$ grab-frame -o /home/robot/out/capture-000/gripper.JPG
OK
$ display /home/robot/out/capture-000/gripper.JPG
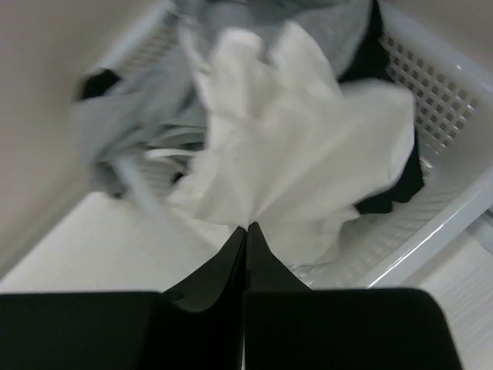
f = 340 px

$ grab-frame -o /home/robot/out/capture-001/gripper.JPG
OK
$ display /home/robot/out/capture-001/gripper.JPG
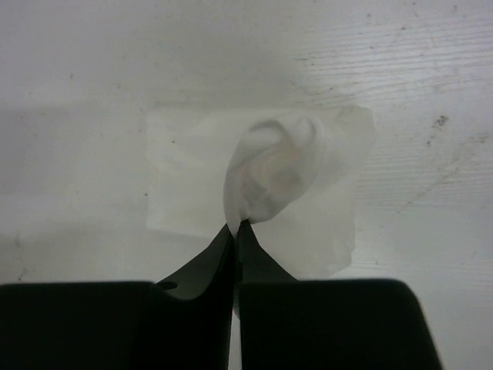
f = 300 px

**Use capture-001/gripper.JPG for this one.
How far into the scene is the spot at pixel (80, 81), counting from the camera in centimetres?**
29.3

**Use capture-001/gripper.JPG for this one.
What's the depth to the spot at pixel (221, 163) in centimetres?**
27.6

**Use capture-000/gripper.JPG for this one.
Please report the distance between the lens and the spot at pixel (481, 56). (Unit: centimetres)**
20.7

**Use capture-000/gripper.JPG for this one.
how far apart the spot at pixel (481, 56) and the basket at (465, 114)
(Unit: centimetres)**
4.4

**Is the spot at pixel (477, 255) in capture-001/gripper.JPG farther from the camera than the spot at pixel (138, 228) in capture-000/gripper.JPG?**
No.

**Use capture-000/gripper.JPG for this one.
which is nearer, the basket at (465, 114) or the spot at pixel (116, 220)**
basket at (465, 114)

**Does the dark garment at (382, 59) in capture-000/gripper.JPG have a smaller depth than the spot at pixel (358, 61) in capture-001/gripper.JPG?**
No.

